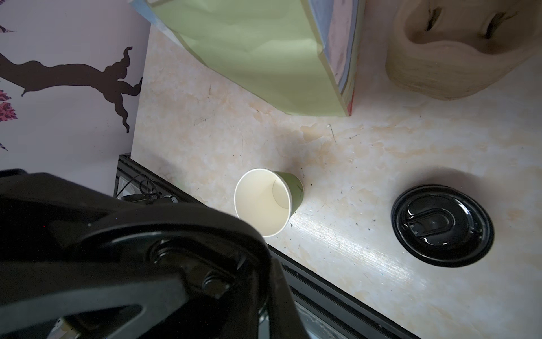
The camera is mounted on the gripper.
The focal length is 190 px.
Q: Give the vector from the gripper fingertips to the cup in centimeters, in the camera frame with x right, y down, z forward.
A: [1.0, 1.3, 26.1]
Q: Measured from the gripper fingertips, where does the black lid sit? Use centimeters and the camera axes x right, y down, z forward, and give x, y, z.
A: [22.6, 2.8, 14.2]
